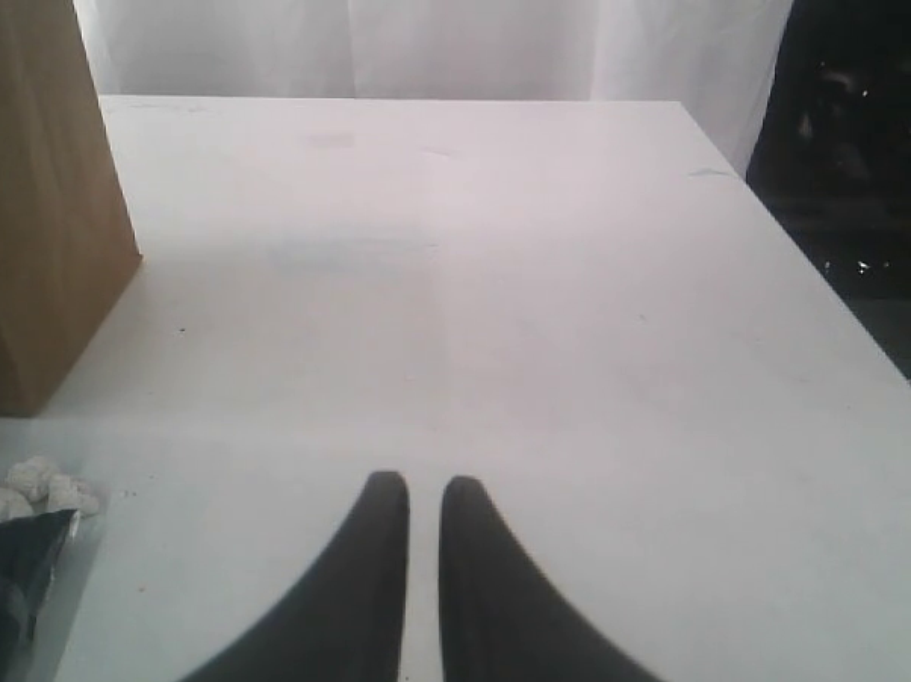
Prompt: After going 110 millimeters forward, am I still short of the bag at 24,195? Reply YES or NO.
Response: YES

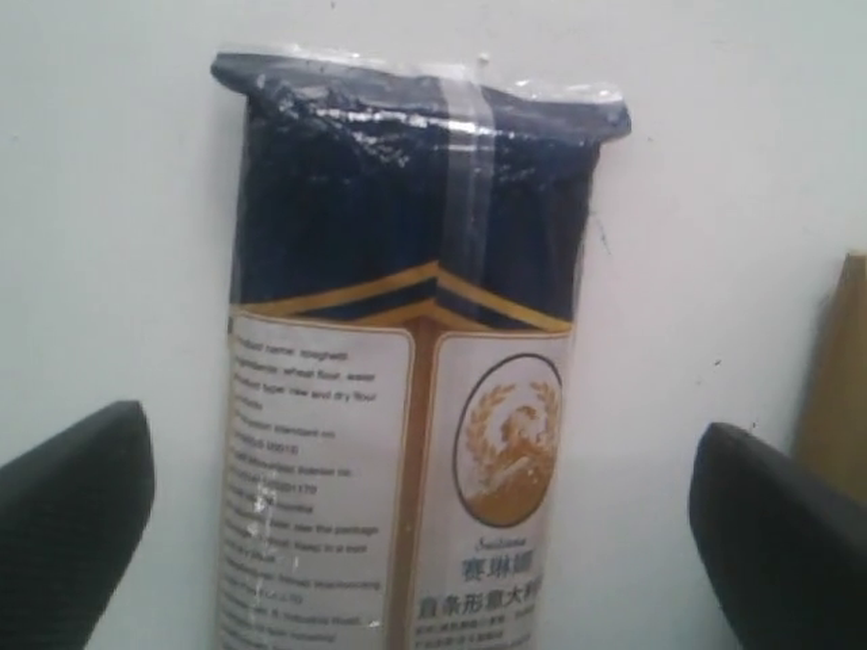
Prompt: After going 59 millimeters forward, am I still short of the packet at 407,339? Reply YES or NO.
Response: NO

